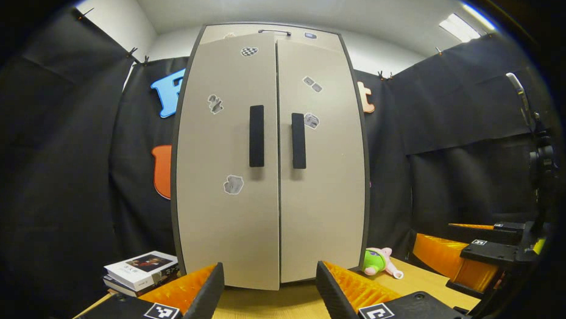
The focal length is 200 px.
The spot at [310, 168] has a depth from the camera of 0.435 metres.
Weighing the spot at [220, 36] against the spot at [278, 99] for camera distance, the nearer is the spot at [278, 99].
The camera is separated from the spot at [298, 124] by 0.424 metres.
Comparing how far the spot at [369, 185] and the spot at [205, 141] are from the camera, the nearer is the spot at [205, 141].
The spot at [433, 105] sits 0.851 metres from the camera.
